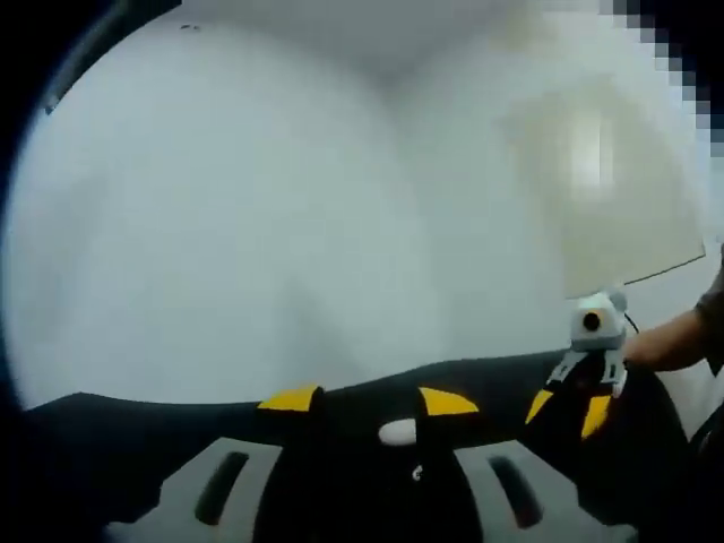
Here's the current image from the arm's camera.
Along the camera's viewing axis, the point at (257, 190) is 58.0 cm out.
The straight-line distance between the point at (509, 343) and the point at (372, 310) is 50.5 cm.
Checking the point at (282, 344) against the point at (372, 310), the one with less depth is the point at (282, 344).
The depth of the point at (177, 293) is 40.0 cm.
